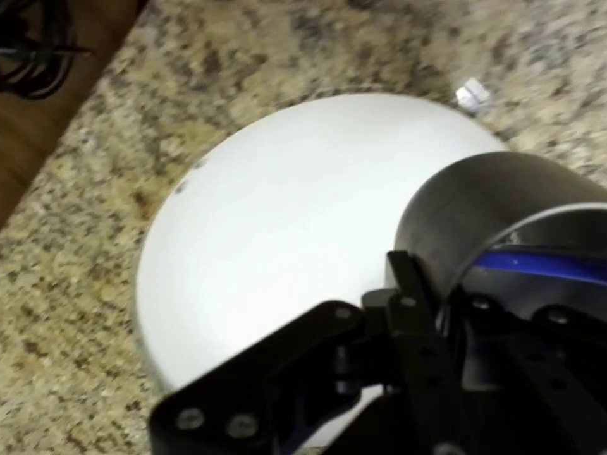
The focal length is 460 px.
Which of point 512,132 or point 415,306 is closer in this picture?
point 415,306

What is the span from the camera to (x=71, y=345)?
1.591 ft

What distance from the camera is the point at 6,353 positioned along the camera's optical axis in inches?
19.60

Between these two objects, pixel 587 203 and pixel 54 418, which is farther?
pixel 54 418

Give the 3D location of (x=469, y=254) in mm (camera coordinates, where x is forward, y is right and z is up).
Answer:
(131, 48, -8)

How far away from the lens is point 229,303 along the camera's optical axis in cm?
46.5

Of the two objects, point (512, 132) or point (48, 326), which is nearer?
point (512, 132)

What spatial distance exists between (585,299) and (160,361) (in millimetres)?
427

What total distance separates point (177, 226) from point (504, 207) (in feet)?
1.106

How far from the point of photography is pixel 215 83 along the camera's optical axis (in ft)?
1.186

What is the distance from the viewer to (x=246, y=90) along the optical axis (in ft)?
1.182

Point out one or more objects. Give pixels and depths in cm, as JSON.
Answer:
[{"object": "silver cup", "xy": [484, 202], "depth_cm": 14.6}]

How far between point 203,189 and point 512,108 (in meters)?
0.256

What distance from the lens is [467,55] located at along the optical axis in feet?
1.067

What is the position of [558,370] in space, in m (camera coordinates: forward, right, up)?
(0.089, 0.051, -0.029)

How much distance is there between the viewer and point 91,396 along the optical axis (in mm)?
509

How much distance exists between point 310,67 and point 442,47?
0.319 feet

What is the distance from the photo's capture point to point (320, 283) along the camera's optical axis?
44.3cm
